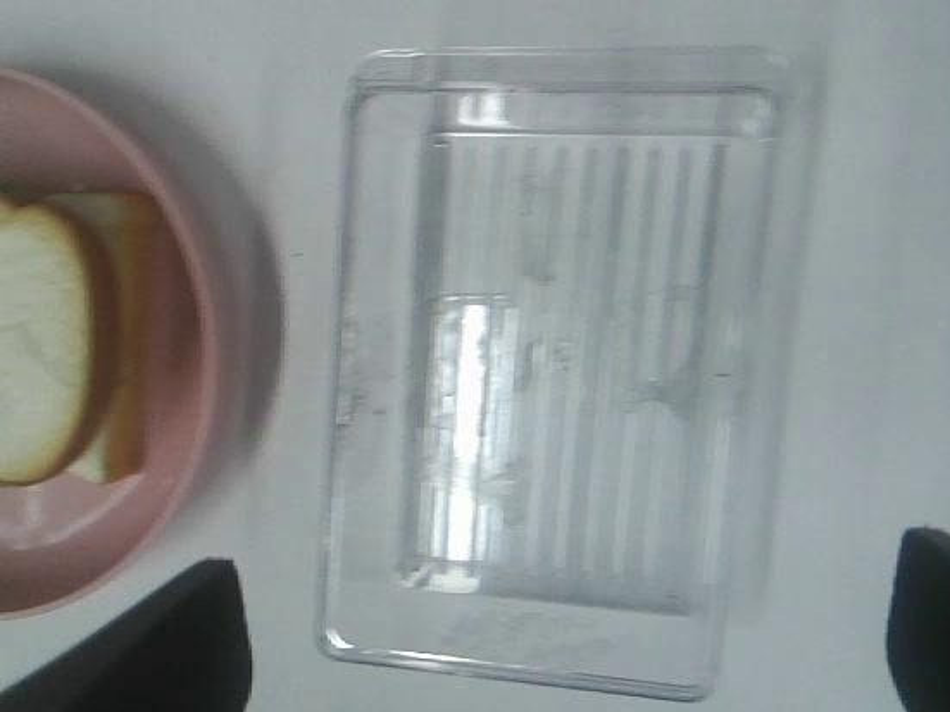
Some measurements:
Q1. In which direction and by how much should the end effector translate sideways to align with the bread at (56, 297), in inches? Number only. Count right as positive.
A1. -6.7

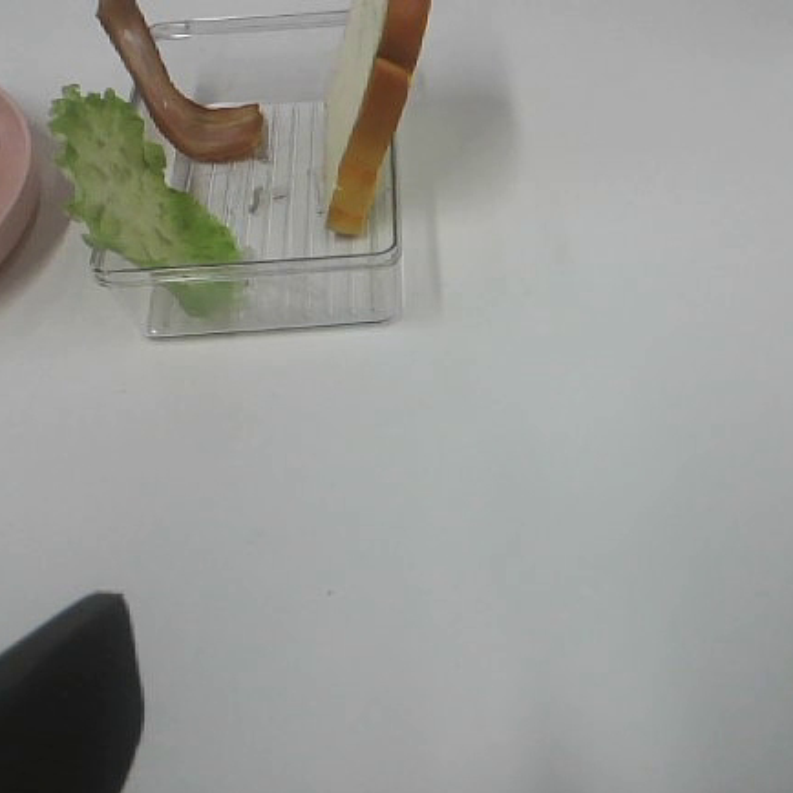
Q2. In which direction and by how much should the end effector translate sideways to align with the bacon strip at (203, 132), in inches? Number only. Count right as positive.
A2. -5.1

